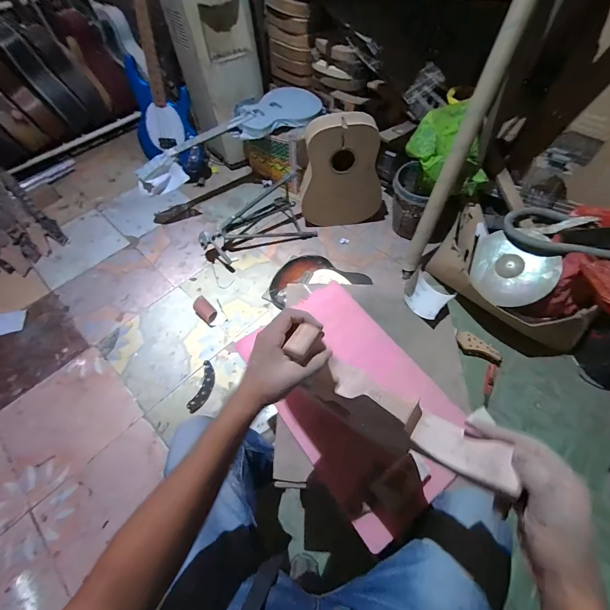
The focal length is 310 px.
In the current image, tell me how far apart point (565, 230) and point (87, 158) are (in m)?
2.434

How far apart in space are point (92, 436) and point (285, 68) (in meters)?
2.006

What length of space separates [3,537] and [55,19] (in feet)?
7.598

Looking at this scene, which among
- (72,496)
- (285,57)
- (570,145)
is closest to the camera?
(72,496)

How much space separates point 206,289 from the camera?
4.575 feet

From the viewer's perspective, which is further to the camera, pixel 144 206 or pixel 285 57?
pixel 285 57

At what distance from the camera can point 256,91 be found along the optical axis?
161.2cm

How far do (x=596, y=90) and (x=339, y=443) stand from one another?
154.9 centimetres

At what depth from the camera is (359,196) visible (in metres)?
1.404

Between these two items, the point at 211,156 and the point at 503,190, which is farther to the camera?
the point at 211,156

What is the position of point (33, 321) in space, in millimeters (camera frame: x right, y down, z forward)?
(-1181, 70, 1354)

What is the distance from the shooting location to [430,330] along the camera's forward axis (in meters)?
0.807

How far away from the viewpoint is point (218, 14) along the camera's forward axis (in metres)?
1.334

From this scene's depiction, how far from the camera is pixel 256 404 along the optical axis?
1.199 ft

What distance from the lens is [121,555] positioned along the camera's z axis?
0.311 metres

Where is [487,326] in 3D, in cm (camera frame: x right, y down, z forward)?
(75.4, 8.6, 125.6)

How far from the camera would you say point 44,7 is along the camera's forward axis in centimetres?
155.3

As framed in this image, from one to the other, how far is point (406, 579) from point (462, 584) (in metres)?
0.078

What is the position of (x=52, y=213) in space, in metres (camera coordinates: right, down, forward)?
(-1.339, -0.486, 1.656)

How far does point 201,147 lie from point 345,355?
4.560ft

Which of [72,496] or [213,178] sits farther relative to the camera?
[213,178]

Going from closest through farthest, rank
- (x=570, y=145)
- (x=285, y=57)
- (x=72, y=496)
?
1. (x=72, y=496)
2. (x=570, y=145)
3. (x=285, y=57)

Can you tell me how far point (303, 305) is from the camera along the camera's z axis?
2.800 ft
